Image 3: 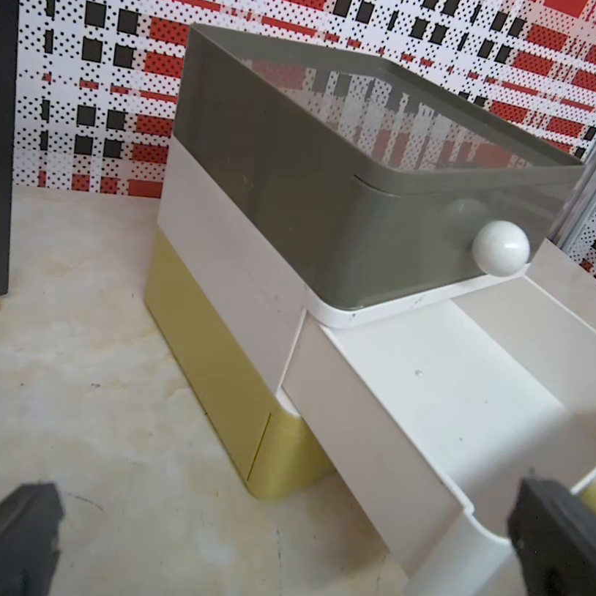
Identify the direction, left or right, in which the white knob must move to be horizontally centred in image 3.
left
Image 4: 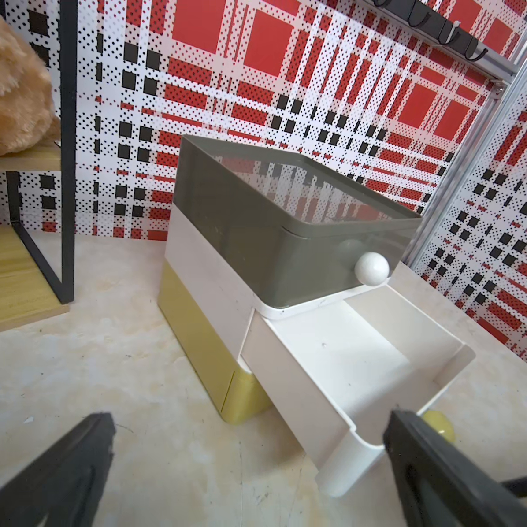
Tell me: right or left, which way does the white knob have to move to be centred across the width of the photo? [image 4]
left
